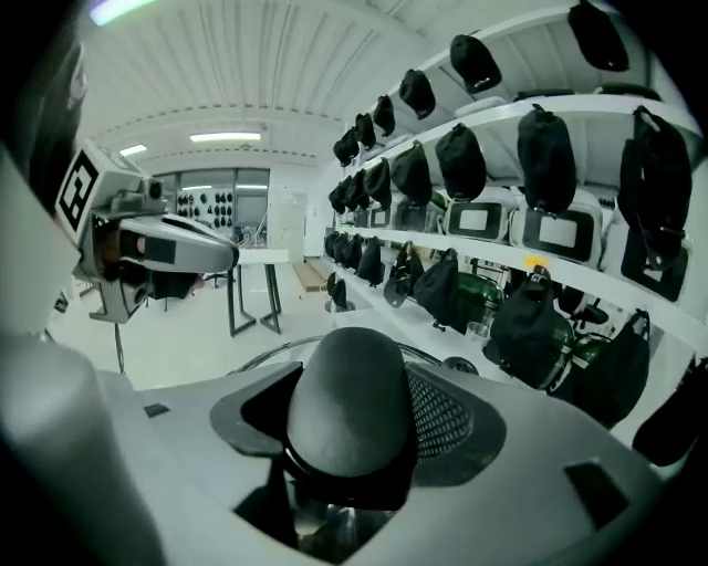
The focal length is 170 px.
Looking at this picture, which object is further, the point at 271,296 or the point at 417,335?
the point at 271,296

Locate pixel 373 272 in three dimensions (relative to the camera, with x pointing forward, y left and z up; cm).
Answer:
(86.9, -11.0, 4.8)

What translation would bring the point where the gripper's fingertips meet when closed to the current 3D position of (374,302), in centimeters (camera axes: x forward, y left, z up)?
(84.3, -13.4, -6.7)

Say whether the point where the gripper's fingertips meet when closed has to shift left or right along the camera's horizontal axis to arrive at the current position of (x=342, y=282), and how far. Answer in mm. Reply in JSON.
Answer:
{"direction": "left", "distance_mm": 74}

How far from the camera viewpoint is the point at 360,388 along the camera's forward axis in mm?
84

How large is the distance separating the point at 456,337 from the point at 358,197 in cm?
91.4

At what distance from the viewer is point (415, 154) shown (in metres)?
0.504

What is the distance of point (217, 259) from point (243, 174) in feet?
16.446

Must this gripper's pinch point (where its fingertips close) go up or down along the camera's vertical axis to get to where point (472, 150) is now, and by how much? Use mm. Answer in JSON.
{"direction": "up", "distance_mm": 405}

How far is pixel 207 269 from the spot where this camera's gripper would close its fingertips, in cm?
12.8

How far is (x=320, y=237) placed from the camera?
13.916 feet

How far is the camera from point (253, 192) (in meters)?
3.625

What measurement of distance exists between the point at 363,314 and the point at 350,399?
166.7cm

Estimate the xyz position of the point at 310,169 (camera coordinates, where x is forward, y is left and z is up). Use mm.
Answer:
(3816, 1097, 2922)

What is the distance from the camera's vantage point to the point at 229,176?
127.32 inches

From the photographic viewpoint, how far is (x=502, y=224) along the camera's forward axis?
18.55 inches

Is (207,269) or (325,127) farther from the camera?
(325,127)

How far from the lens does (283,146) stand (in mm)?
3060

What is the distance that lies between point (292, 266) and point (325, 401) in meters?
4.187

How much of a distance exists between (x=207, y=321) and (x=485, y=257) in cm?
236.5

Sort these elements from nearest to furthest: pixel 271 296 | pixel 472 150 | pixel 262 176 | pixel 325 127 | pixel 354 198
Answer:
pixel 472 150 → pixel 354 198 → pixel 271 296 → pixel 325 127 → pixel 262 176

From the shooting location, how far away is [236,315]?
1697 mm

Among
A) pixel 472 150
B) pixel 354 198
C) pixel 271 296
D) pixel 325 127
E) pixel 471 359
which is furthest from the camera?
pixel 325 127

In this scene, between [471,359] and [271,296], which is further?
[271,296]

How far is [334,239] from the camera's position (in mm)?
1321

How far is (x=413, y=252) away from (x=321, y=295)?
2028 mm

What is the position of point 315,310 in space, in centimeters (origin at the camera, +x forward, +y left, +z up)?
(207.7, 46.4, -36.3)
